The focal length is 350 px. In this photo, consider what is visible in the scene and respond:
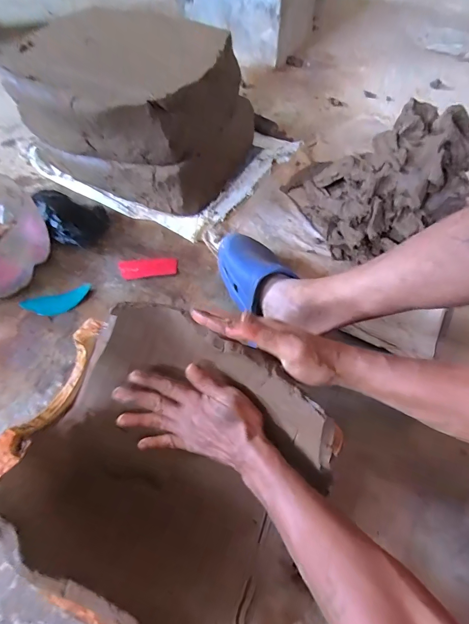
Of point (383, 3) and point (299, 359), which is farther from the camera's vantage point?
point (383, 3)

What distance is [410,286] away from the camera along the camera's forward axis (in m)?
0.421

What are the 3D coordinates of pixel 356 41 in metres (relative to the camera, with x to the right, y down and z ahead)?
(0.459, -1.014, 1.305)

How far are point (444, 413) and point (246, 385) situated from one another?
0.210 meters

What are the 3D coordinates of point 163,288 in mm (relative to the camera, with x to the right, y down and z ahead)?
(-134, -44, 655)

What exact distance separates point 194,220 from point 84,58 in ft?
1.116

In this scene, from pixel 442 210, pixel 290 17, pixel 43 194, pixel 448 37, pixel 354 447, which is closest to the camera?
pixel 354 447

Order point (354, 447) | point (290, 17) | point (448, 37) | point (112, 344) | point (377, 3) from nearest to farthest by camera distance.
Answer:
point (112, 344) → point (354, 447) → point (290, 17) → point (448, 37) → point (377, 3)

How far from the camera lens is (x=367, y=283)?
0.444 m

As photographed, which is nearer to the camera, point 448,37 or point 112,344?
point 112,344

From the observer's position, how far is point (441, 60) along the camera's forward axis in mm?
1236

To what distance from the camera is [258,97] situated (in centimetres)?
102.4

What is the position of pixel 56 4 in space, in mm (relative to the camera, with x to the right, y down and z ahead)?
(-684, -1186, 1365)

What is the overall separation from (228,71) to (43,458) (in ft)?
2.523

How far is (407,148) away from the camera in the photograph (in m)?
0.557

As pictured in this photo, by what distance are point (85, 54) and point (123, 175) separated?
8.31 inches

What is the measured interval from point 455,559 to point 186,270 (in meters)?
0.596

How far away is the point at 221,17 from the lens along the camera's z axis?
108.7 centimetres

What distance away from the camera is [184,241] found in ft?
2.376

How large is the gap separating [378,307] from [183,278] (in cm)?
36.5

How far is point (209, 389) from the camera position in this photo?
0.405 meters

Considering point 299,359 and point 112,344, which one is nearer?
point 299,359

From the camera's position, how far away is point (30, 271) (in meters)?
0.615
